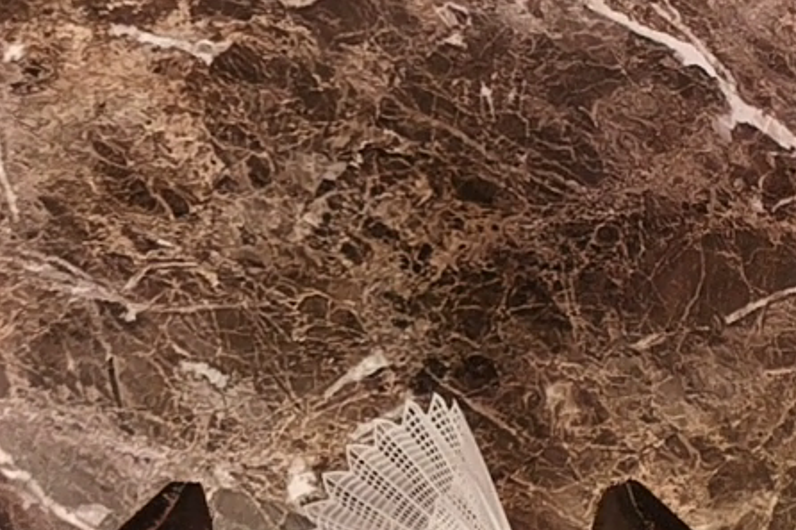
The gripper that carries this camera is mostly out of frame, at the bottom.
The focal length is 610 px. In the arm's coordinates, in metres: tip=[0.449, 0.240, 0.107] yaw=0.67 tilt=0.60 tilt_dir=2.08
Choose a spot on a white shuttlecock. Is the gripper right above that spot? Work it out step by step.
White shuttlecock: pixel (414, 488)
Going straight down, the gripper lands at: (371, 416)
Gap right in the image ≈ 0.014 m
Gap up in the image ≈ -0.024 m
Image right, in the arm's axes = (cos(yaw), sin(yaw)) = (cos(0.67), sin(0.67)) = (0.784, 0.621)
Image up, in the arm's axes = (-sin(yaw), cos(yaw)) = (-0.621, 0.784)
Move = gap right · image right + gap up · image up = 0.014 · (0.784, 0.621) + (-0.024) · (-0.621, 0.784) = (0.026, -0.010) m
Goal = tip + move = (0.449, 0.240) + (0.026, -0.010) = (0.475, 0.230) m
Distance to move = √(0.026² + (-0.010)²) = 0.028 m
Lined up (within 0.02 m)? 0.028 ≥ 0.02, so no
